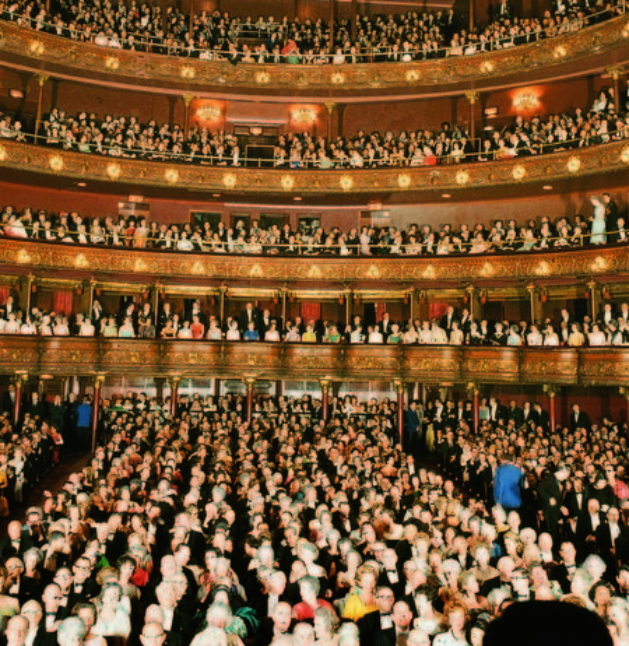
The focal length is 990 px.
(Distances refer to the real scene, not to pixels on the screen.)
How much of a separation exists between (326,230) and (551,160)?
322 inches

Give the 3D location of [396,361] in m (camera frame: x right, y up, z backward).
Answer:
(2.25, -1.00, -27.64)

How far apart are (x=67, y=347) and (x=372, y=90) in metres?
12.0

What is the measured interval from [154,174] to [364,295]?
7.37m

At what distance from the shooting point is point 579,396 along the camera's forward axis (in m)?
27.2

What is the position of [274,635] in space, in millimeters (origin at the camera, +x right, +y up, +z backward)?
(-298, -2324, -7897)

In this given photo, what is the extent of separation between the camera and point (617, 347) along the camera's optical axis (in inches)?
923

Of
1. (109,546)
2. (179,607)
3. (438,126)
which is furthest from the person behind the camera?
(438,126)

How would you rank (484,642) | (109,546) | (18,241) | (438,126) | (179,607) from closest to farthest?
(484,642) < (179,607) < (109,546) < (18,241) < (438,126)

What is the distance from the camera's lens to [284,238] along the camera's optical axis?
30082 mm

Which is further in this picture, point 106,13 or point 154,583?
point 106,13

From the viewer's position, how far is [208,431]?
2083cm

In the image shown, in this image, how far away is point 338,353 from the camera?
2800 cm

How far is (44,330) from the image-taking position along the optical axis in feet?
86.0

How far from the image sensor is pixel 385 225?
3221 cm

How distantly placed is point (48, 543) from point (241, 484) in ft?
15.7

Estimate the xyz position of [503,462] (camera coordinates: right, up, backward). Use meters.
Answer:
(3.12, -2.25, -16.79)

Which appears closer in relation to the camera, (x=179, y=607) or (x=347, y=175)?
(x=179, y=607)

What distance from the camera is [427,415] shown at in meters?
27.9

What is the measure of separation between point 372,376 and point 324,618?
66.2 ft

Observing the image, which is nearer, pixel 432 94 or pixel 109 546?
pixel 109 546

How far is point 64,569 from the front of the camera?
28.8 ft

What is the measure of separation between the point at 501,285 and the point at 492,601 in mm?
21380
